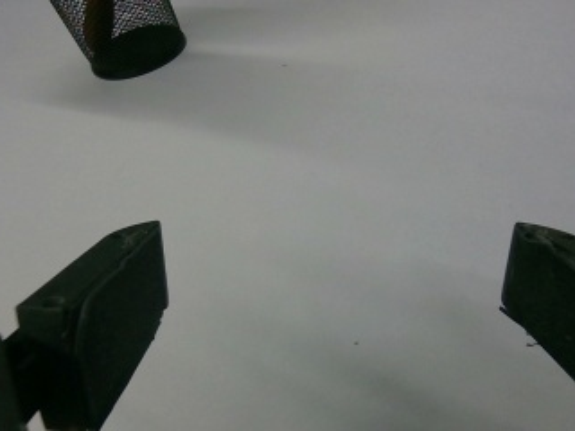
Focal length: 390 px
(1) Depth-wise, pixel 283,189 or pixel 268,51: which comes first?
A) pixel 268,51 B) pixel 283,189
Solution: B
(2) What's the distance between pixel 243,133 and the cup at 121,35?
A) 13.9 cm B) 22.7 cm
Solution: A
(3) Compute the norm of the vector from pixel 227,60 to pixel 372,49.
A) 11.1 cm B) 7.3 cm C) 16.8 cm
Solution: A
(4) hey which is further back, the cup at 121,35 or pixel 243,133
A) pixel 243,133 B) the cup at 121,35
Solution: B
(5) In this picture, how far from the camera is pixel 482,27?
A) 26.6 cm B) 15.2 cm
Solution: A
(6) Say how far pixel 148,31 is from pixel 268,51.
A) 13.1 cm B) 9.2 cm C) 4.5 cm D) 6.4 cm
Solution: B
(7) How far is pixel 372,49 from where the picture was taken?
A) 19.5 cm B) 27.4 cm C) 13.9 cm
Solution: B
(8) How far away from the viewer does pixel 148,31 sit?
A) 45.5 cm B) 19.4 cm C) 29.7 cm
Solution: C
